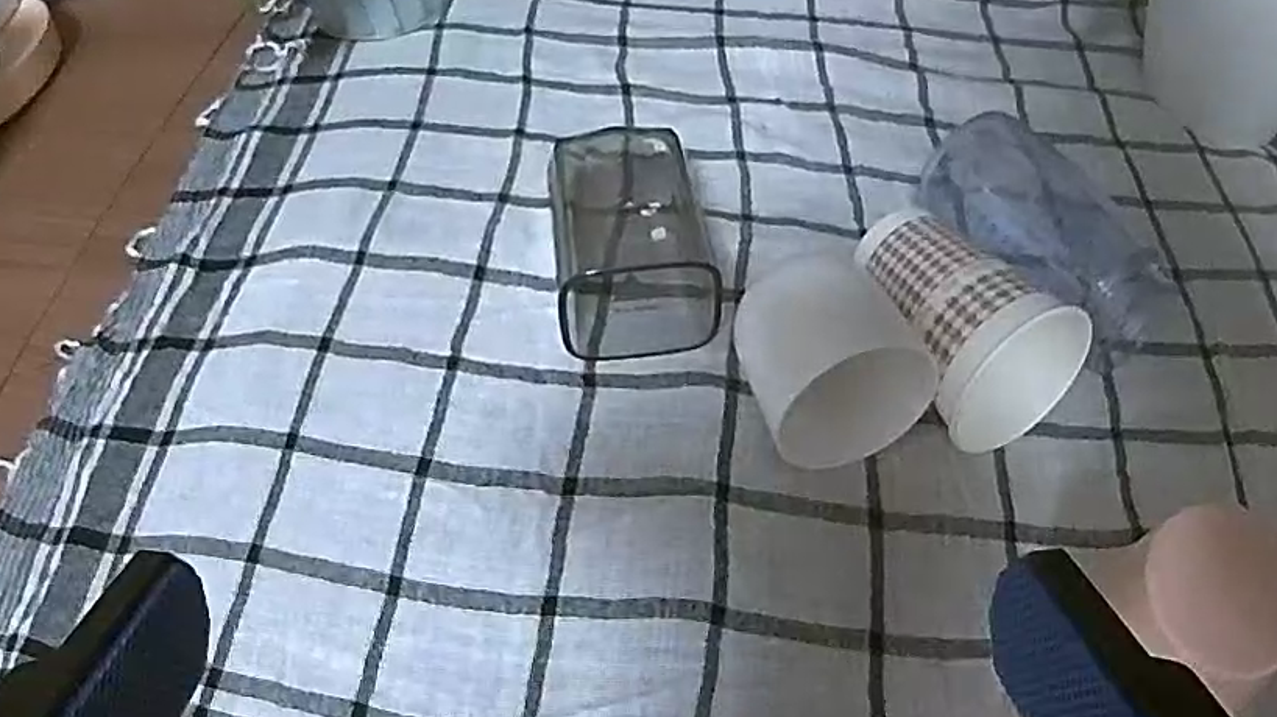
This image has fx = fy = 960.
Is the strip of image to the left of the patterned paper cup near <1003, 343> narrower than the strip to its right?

no

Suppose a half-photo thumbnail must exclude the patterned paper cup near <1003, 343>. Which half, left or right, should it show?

left

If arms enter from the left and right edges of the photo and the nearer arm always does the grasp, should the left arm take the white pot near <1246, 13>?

no

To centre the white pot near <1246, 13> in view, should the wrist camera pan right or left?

right

